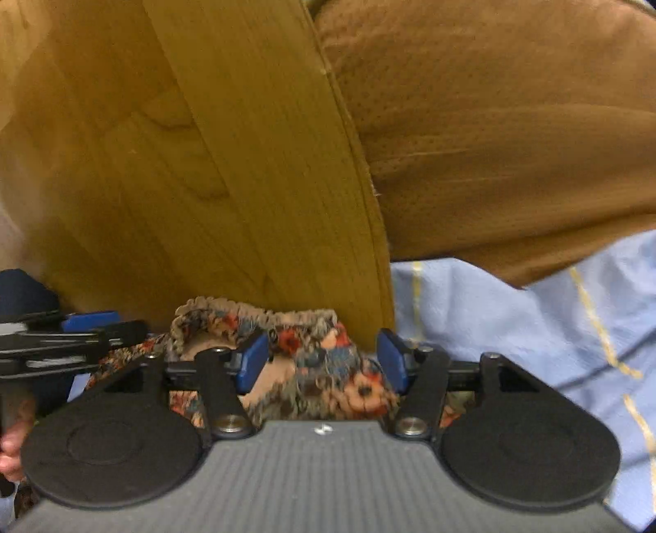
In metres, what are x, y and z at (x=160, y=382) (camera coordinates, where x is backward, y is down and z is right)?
(-0.071, 0.033, -0.044)

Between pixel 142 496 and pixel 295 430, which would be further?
pixel 295 430

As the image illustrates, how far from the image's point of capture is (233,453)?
4.7cm

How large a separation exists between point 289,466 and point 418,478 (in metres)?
0.022

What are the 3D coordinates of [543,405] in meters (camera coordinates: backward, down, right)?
(-0.051, 0.033, 0.053)

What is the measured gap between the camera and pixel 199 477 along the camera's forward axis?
0.039 metres

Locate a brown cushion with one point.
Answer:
(513, 144)

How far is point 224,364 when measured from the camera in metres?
0.090

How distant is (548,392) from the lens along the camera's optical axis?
56 mm

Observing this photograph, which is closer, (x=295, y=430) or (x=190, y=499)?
(x=190, y=499)

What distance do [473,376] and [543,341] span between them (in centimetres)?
12.5

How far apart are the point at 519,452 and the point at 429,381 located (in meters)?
0.035

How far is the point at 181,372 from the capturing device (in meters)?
0.083

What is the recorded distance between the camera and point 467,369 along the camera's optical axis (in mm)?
80

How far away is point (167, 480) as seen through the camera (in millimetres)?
36

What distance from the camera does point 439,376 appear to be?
0.076 meters

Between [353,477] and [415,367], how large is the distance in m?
0.050
